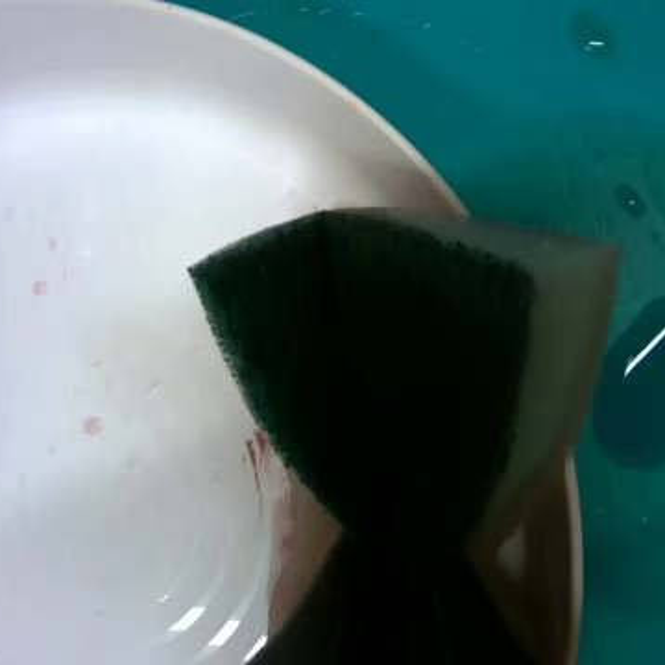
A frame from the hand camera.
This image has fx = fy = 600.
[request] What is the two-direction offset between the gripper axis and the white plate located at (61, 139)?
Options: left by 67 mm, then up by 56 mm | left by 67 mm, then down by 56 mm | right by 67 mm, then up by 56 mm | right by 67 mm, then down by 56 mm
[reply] left by 67 mm, then up by 56 mm
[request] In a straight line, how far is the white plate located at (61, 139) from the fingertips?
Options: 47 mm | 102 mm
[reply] 102 mm
